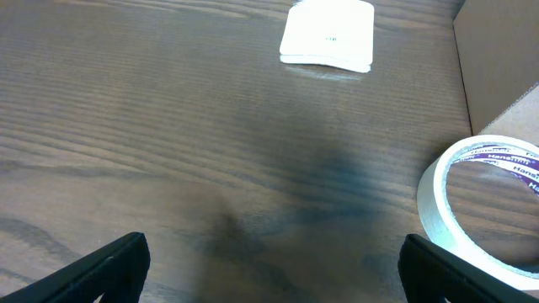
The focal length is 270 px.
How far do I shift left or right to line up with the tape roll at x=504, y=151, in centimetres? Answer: right: 15.4
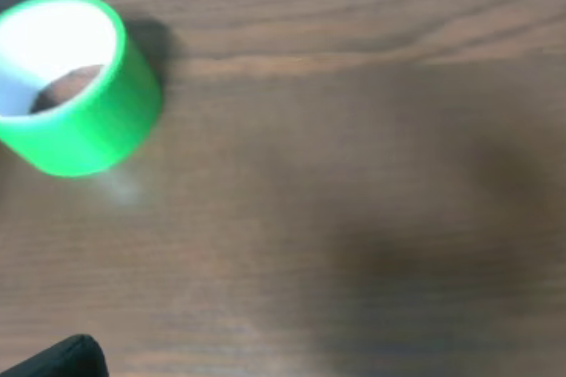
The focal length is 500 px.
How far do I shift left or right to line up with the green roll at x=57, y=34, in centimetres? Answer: left: 16.6
